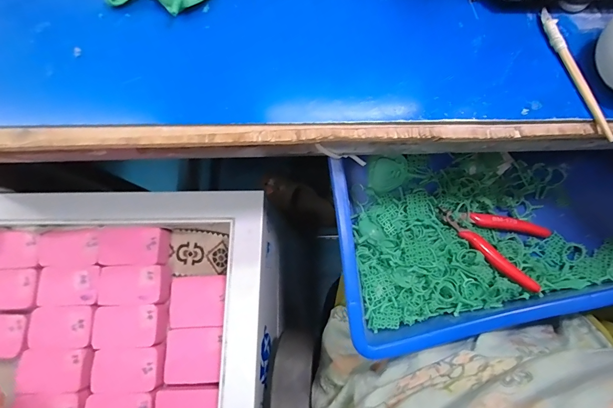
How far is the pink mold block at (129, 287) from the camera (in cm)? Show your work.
Opposite edges: (97, 286), (170, 283)
True size across the line of sight ≈ 8.8 cm
Size in the image = √((170 − 97)² + (286 − 283)²) = 73 px
Focal length ≈ 340 px
Distance = focal length × true size / size in the image = 340 × 8.8 / 73 = 41.0 cm
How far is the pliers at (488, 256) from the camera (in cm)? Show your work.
Opposite edges: (442, 214), (537, 293)
True size across the line of sight ≈ 13.1 cm
Size in the image = √((537 − 442)² + (293 − 214)²) = 124 px
Distance = focal length × true size / size in the image = 340 × 13.1 / 124 = 35.9 cm
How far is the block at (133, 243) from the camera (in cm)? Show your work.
Opposite edges: (98, 245), (169, 245)
True size across the line of sight ≈ 8.8 cm
Size in the image = 169 − 98 = 71 px
Distance = focal length × true size / size in the image = 340 × 8.8 / 71 = 42.1 cm
